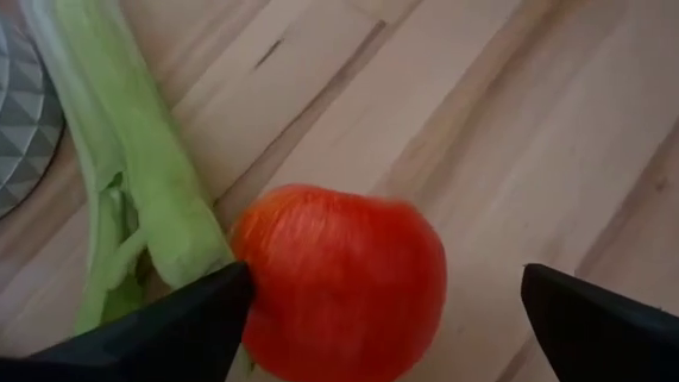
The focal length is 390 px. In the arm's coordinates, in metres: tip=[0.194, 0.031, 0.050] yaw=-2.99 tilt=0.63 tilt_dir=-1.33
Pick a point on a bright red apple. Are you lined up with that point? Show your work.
Bright red apple: pixel (338, 286)
Where the gripper would land if it went straight down: (394, 285)
Gap right in the picture ≈ -0.015 m
Gap up in the picture ≈ -0.002 m
Picture right, in the arm's axes = (cos(yaw), sin(yaw)) = (cos(-2.99), sin(-2.99)) = (-0.989, -0.151)
Picture up, in the arm's axes = (-sin(yaw), cos(yaw)) = (0.151, -0.989)
Move = gap right × picture right + gap up × picture up = -0.015 × (-0.989, -0.151) + (-0.002) × (0.151, -0.989) = (0.015, 0.004) m
Goal = tip + move = (0.194, 0.031) + (0.015, 0.004) = (0.209, 0.035) m
Distance to move = √(0.015² + 0.004²) = 0.016 m
Lined up (within 0.02 m)? 0.016 < 0.02, so yes
